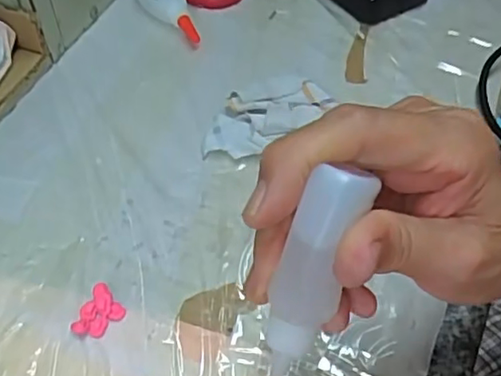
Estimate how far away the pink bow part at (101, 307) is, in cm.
33.5
